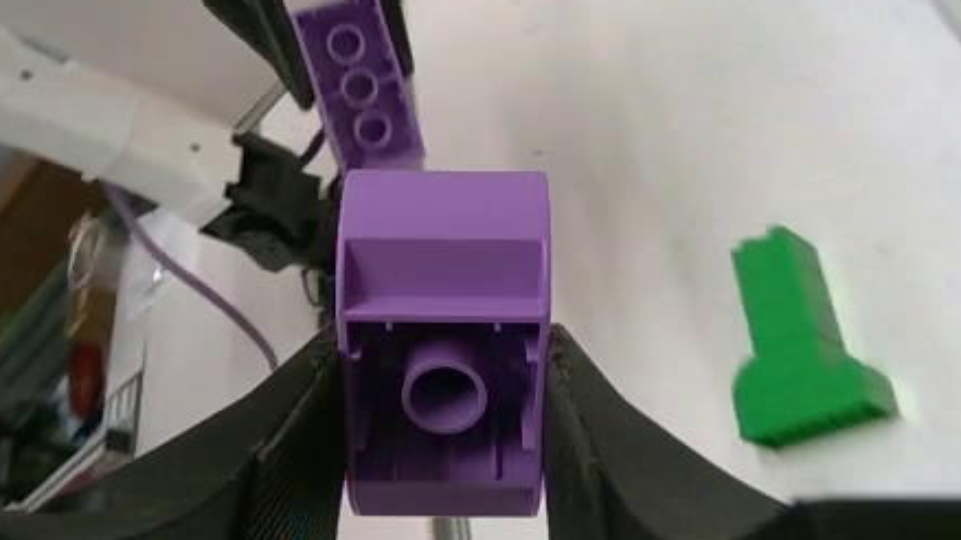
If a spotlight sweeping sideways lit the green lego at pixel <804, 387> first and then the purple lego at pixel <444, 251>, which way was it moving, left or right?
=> left
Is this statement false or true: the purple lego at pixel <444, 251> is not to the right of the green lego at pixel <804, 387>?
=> true
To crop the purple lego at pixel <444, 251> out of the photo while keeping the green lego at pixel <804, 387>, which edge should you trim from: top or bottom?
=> top
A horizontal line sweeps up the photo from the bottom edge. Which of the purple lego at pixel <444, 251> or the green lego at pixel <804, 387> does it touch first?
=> the green lego
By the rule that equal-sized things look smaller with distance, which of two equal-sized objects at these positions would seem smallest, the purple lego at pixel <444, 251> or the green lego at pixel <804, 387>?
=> the green lego
